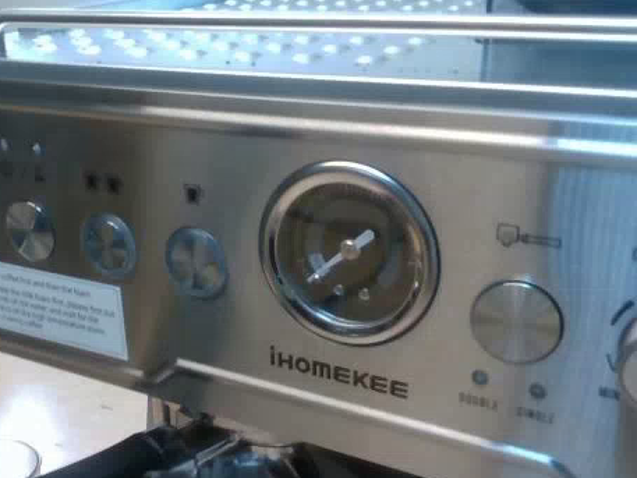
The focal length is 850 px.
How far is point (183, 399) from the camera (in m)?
0.256
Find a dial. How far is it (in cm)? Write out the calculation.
Pixel: (350, 254)
Opposite edges: (350, 163), (350, 343)
Apparent size = 343 - 163 = 180 px
Actual size: about 4.6 cm
Distance from the camera = focal length * actual size / apparent size = 850 * 4.6 / 180 = 21.7 cm
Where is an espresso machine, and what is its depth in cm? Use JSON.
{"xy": [328, 216], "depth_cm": 21.2}
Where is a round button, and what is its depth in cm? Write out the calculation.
Pixel: (515, 317)
Opposite edges: (517, 282), (517, 363)
Apparent size = 363 - 282 = 81 px
Actual size: about 1.9 cm
Distance from the camera = focal length * actual size / apparent size = 850 * 1.9 / 81 = 19.9 cm
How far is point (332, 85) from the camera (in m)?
0.198
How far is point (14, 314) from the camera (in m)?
0.283
